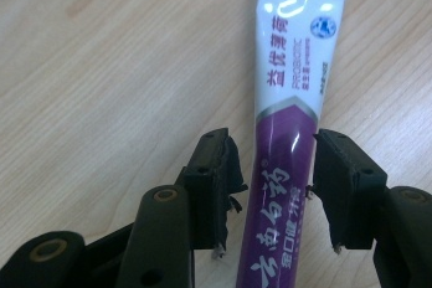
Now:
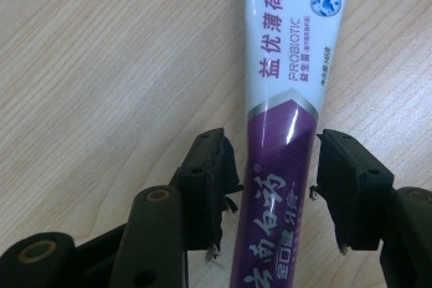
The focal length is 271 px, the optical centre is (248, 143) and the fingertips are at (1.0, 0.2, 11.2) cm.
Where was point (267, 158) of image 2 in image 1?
[273, 154]
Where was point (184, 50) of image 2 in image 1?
[202, 65]
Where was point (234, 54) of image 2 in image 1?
[245, 69]
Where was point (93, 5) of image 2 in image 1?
[126, 28]
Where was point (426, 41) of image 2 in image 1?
[411, 60]
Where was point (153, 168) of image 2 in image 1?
[169, 168]
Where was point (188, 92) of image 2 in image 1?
[203, 101]
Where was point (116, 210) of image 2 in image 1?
[132, 208]
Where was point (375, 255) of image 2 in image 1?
[370, 254]
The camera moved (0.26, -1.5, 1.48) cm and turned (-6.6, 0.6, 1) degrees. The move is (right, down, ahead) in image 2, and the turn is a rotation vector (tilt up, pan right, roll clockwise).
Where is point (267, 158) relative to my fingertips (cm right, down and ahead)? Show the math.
Same point in image 1: (273, 154)
Lens distortion: small
Corrected for the turn = (273, 154) rotated by (6.6, -0.6, -1) degrees = (270, 122)
Disparity in y = 122 - 158 = -36 px
Pixels from centre = 122 - 143 = -21 px
Depth = (focal length * move down - pixels from centre * move ahead) / disparity = (271 * (-1.5) - (-21) * 1.48) / (-36) = (-406.5 - (-31.08)) / (-36) = -375.42 / (-36) = 10.4 cm
Right of the camera = (x - centre x) * depth / focal length = (267 - 248) * 10.4 / 271 = 0.7 cm
Down from the camera = (y - centre y) * depth / focal length = (158 - 143) * 10.4 / 271 = 0.6 cm
Offset = (right, down, depth) - fingertips = (0.7, 0.6, 10.4) - (1.0, 0.2, 11.2) = (-0.3, 0.4, -0.8) cm
Between the fingers? yes
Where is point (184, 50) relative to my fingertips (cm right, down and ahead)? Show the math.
Same point in image 1: (202, 65)
Lens distortion: small
Corrected for the turn = (202, 65) rotated by (6.6, -0.6, -1) degrees = (195, 31)
Disparity in y = 31 - 50 = -19 px
Pixels from centre = 31 - 143 = -112 px
Depth = (focal length * move down - pixels from centre * move ahead) / disparity = (271 * (-1.5) - (-112) * 1.48) / (-19) = (-406.5 - (-165.76)) / (-19) = -240.74 / (-19) = 12.7 cm
Right of the camera = (x - centre x) * depth / focal length = (184 - 248) * 12.7 / 271 = -3.0 cm
Down from the camera = (y - centre y) * depth / focal length = (50 - 143) * 12.7 / 271 = -4.4 cm
Offset = (right, down, depth) - fingertips = (-3.0, -4.4, 12.7) - (1.0, 0.2, 11.2) = (-4.0, -4.6, 1.5) cm
Between the fingers? no
